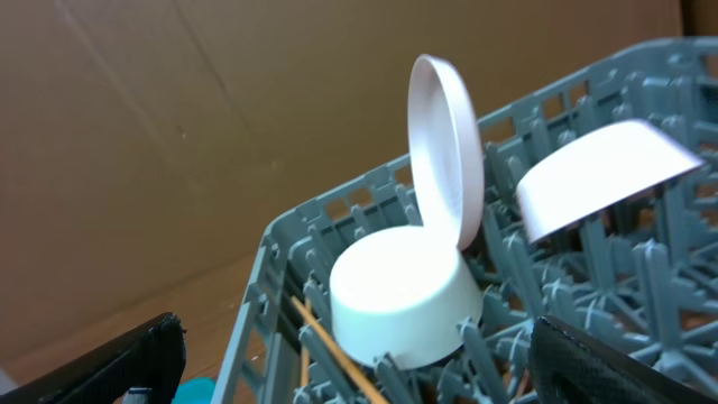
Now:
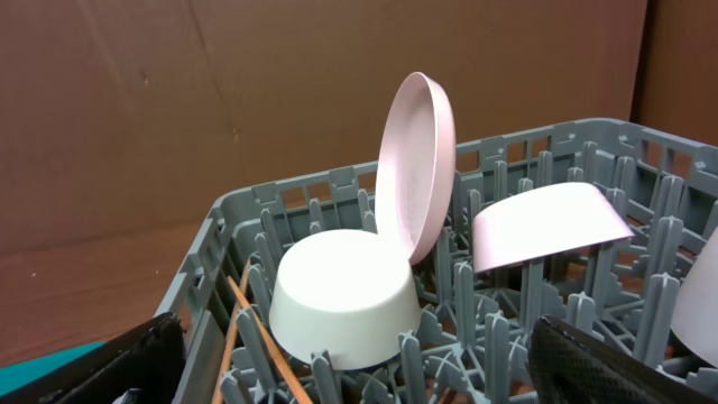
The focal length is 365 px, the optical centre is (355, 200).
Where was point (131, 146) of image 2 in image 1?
[185, 196]
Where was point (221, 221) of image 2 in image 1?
[274, 247]
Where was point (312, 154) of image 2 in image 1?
[347, 162]
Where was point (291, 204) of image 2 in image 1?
[336, 216]
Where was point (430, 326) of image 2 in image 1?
[495, 307]
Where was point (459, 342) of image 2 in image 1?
[530, 319]
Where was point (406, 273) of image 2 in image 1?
[455, 260]
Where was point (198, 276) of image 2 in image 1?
[262, 303]
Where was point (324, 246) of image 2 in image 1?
[370, 249]
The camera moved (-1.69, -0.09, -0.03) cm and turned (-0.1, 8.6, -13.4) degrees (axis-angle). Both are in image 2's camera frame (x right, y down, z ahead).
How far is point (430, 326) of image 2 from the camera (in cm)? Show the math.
Same point in image 1: (495, 307)
Lens distortion: small
With the camera's turn undone = (495, 307) rotated by (0.1, -8.6, 13.4) degrees = (409, 324)
Shift in x = 409 − 430 = -21 px
Pixels from centre = 409 − 355 = 54 px
Depth = (focal length × move right − pixels from centre × move ahead) / shift = (365 × (-1.69) − 54 × (-0.03)) / (-21) = (-616.85 − (-1.62)) / (-21) = -615.23 / (-21) = 29.3 cm
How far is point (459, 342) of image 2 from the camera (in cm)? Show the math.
Same point in image 1: (530, 319)
Lens distortion: small
With the camera's turn undone = (530, 319) rotated by (0.1, -8.6, 13.4) degrees = (437, 341)
Shift in x = 437 − 459 = -22 px
Pixels from centre = 437 − 355 = 82 px
Depth = (focal length × move right − pixels from centre × move ahead) / shift = (365 × (-1.69) − 82 × (-0.03)) / (-22) = (-616.85 − (-2.46)) / (-22) = -614.39 / (-22) = 27.9 cm
